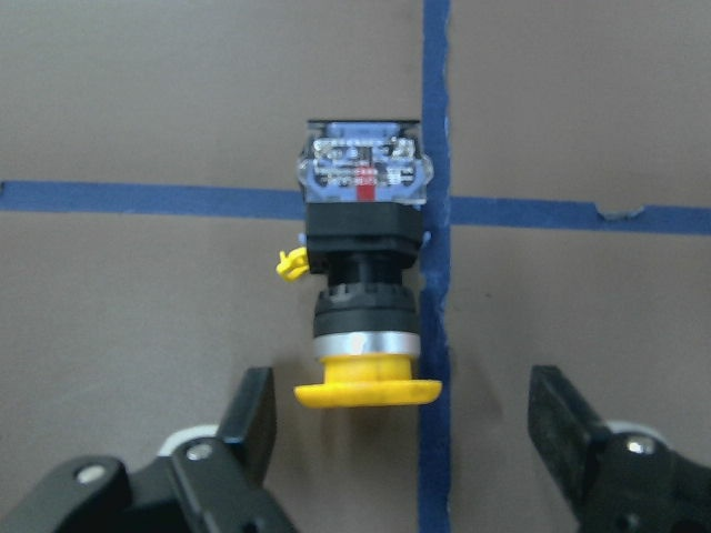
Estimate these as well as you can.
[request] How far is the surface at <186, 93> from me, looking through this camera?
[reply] 6.9 in
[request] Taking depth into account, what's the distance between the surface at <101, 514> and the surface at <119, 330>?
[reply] 3.0 in
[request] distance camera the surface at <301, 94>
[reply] 7.0 in
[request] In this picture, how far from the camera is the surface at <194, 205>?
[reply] 6.6 in
